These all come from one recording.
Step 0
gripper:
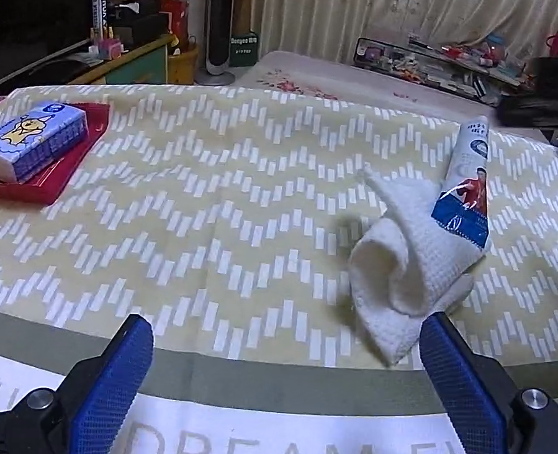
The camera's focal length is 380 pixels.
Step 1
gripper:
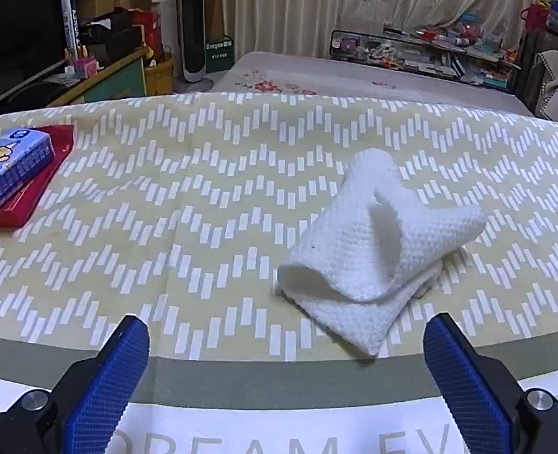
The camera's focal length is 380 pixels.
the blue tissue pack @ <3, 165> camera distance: 21.3 centimetres.
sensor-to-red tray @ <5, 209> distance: 21.7 centimetres.
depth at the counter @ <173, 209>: 23.0 centimetres.
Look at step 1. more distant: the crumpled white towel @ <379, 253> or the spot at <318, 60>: The spot at <318, 60>.
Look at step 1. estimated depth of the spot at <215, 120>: 28.5 centimetres.
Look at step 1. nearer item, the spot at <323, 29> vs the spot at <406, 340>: The spot at <406, 340>.
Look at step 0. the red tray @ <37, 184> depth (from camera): 20.3 centimetres.
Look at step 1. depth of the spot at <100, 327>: 16.4 centimetres.
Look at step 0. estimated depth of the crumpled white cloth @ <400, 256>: 16.5 centimetres.
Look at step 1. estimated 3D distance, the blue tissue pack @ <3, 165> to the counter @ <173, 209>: 13.3 centimetres.
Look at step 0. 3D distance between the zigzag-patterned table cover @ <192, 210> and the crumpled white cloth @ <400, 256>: 12.2 centimetres.
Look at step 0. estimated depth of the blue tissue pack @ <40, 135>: 21.8 centimetres.
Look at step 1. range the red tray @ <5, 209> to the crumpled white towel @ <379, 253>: 24.3 centimetres.
